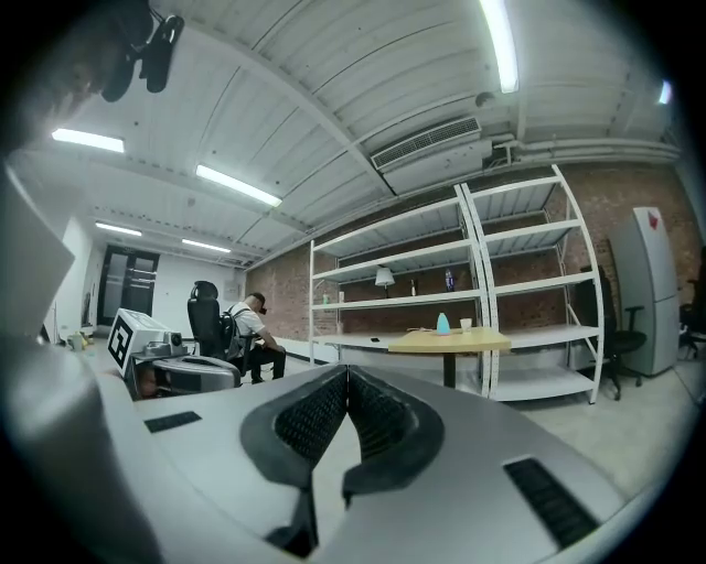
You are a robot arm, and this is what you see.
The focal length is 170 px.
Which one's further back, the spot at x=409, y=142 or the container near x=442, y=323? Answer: The spot at x=409, y=142.
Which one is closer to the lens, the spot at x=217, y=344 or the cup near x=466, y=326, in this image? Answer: The cup near x=466, y=326.
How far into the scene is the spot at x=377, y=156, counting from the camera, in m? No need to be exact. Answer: 1.7 m.
